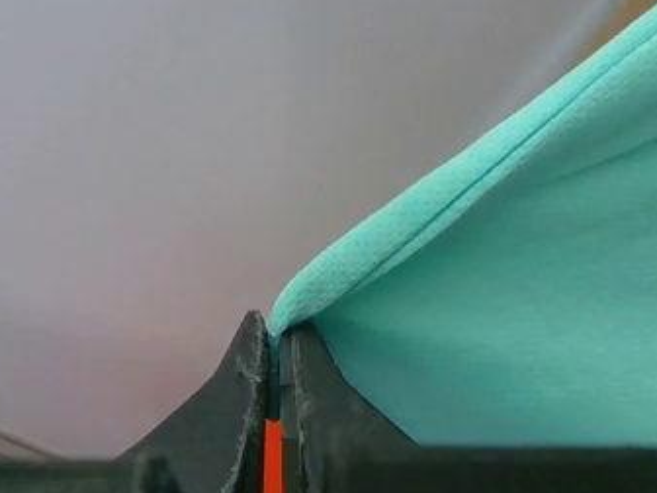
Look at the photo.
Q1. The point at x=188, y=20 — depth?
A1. ~71.9 cm

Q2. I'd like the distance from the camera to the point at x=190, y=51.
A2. ~73.1 cm

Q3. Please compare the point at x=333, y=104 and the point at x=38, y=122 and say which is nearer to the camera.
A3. the point at x=38, y=122

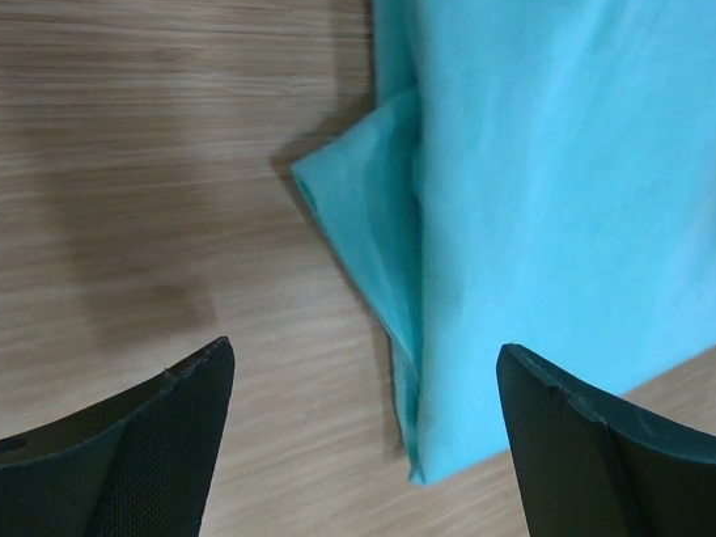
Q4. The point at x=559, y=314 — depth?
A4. ~19.7 cm

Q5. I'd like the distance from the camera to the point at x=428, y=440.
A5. ~20.1 cm

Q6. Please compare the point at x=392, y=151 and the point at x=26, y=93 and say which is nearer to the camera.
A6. the point at x=26, y=93

